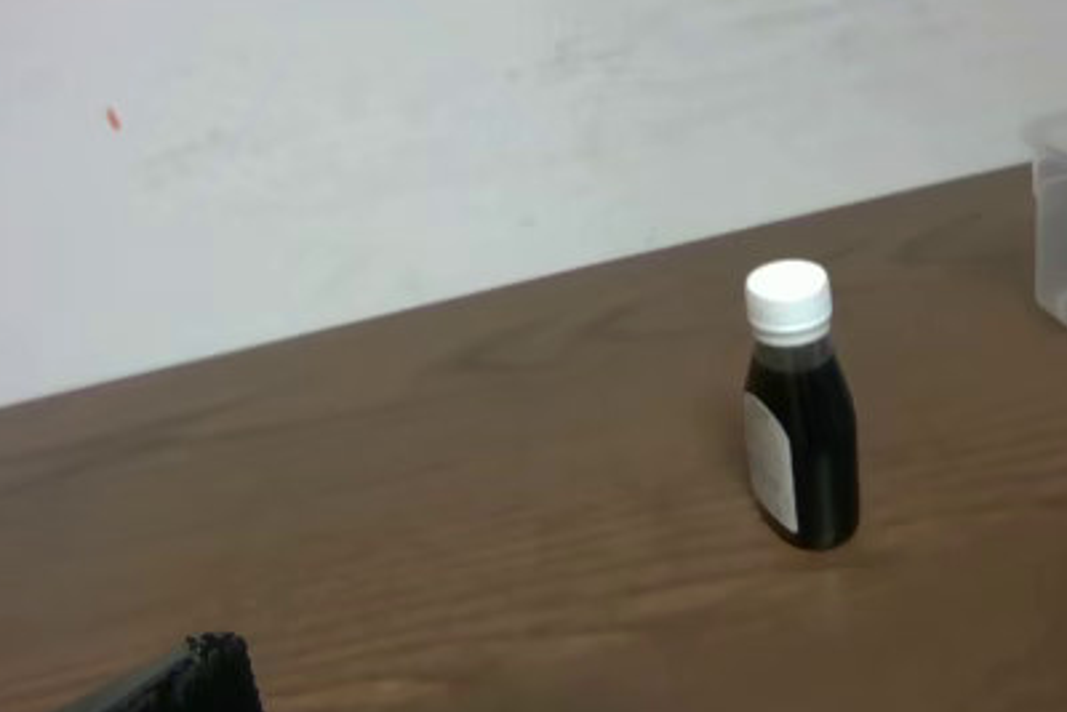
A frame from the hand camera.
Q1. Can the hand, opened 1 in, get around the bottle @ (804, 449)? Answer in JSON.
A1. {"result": false}

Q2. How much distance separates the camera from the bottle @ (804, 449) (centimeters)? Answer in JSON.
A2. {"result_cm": 31.9}

